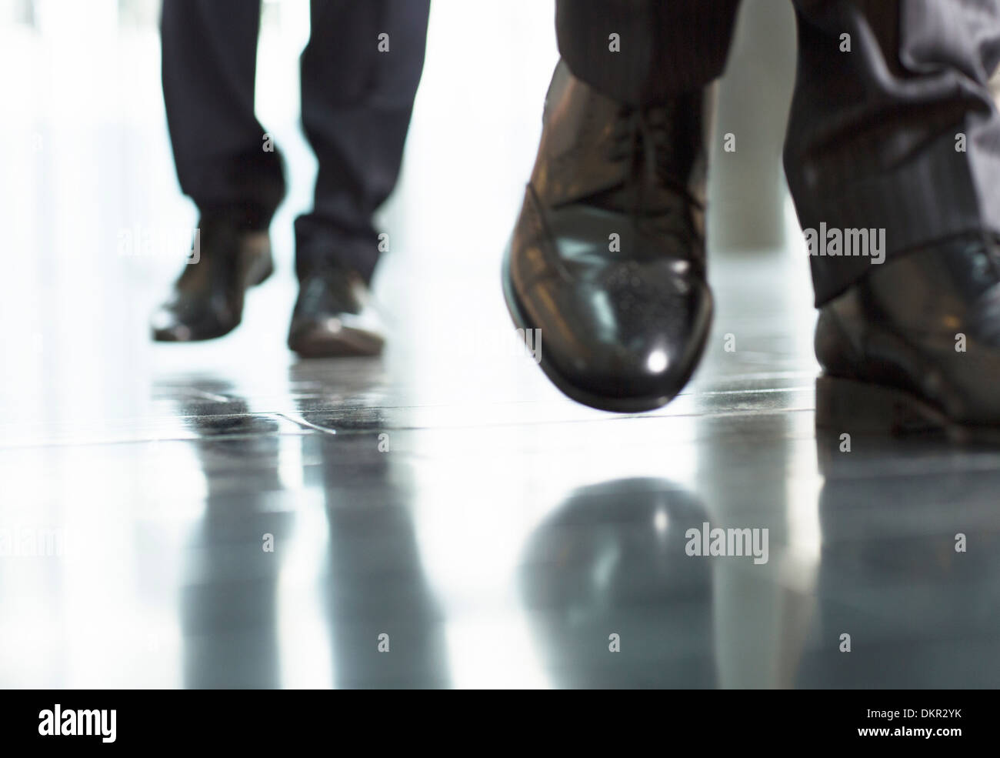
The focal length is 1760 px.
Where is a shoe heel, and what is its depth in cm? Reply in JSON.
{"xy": [872, 409], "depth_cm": 88.0}
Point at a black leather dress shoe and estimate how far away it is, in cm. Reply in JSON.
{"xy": [613, 246], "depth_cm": 93.6}
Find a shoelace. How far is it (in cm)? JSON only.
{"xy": [654, 166], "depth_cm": 95.6}
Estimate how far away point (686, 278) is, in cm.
92.0
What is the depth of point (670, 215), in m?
0.951
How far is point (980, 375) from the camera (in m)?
0.828
